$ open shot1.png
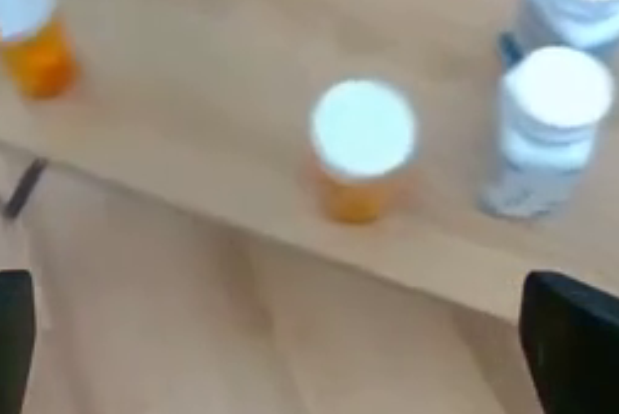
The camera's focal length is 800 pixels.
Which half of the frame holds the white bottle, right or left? right
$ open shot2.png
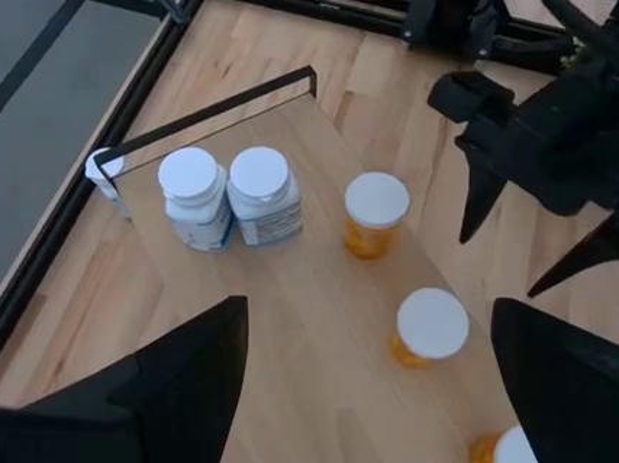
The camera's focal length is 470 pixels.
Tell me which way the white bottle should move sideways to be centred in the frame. right
